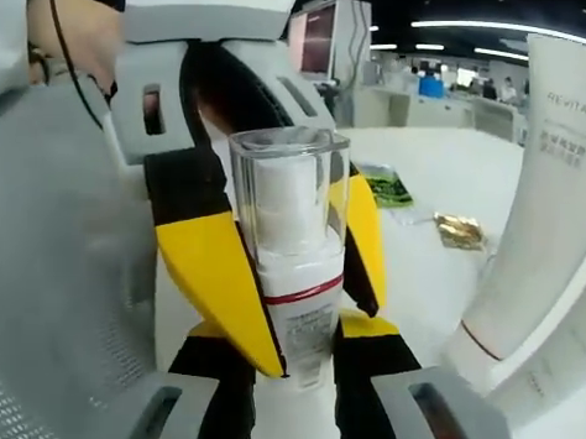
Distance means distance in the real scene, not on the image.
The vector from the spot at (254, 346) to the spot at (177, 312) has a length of 13.6 centimeters.
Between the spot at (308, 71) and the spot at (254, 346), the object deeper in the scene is the spot at (308, 71).
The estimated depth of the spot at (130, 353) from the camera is 13.5 centimeters.
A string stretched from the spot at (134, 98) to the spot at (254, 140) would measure 4.8 centimeters.
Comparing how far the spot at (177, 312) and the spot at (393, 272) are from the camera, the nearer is the spot at (177, 312).
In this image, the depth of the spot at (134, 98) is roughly 7.0 centimeters.
